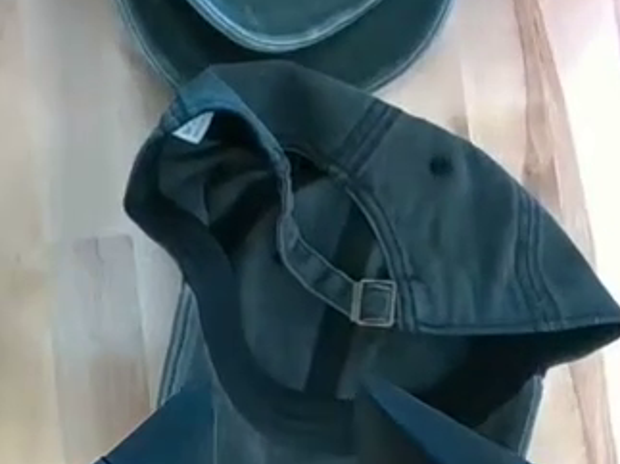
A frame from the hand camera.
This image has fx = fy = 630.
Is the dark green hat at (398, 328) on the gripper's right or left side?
Right.
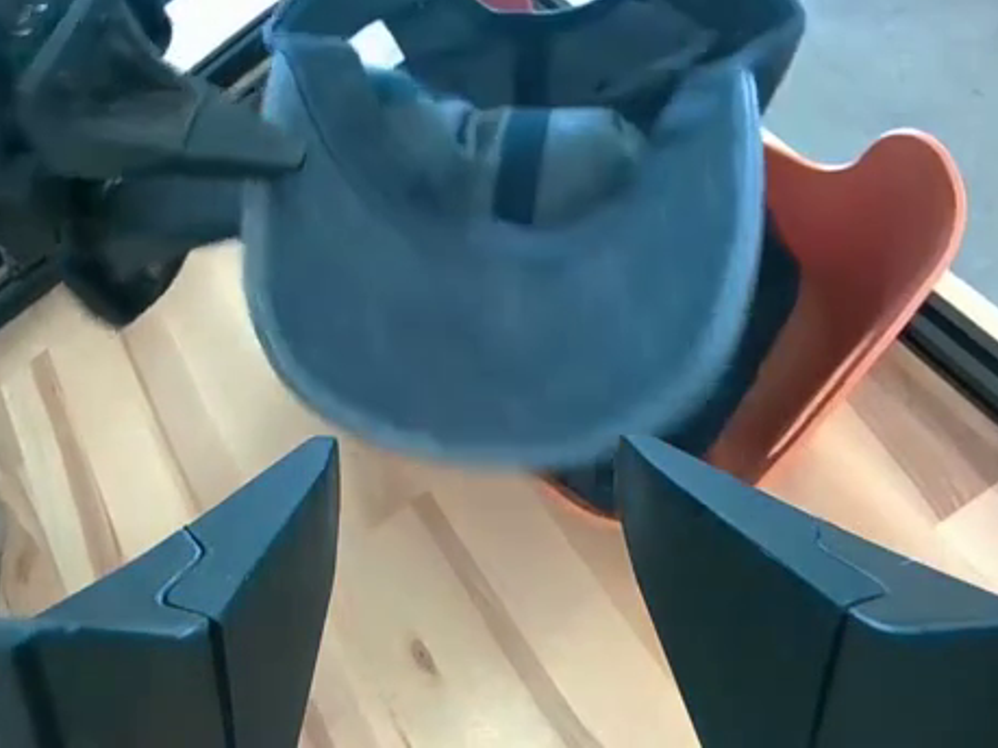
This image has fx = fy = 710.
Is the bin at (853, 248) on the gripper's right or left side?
Right.
